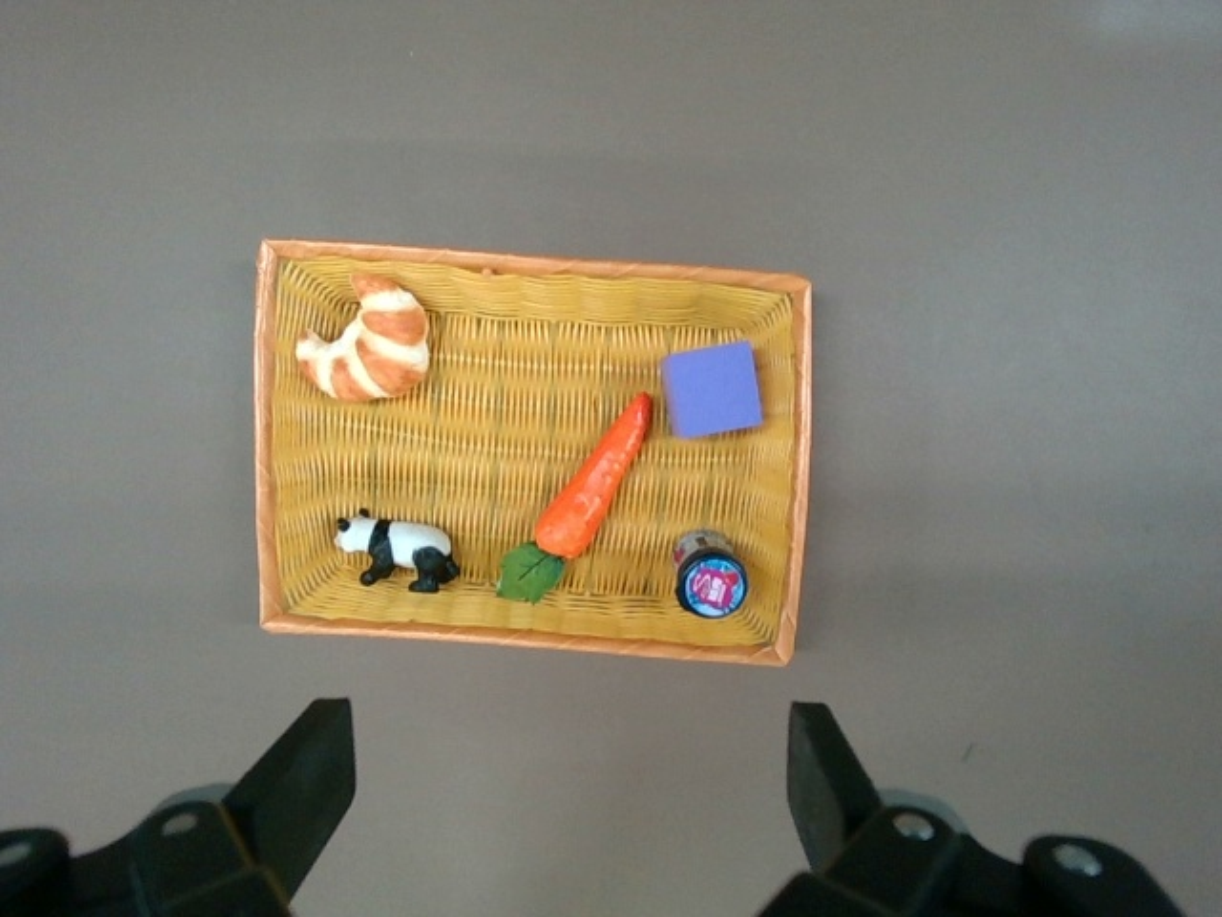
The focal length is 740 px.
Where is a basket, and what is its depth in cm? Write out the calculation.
Pixel: (545, 344)
Edge pixels: (256, 434), (807, 470)
Span in pixels = sqrt((807 - 256)**2 + (470 - 434)**2) = 552 px
Physical span ~ 39.7 cm
Depth = focal length * physical span / span in pixels = 740 * 39.7 / 552 = 53.2 cm
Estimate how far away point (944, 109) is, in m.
0.576
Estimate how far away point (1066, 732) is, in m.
0.619
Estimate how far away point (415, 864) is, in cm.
62.7
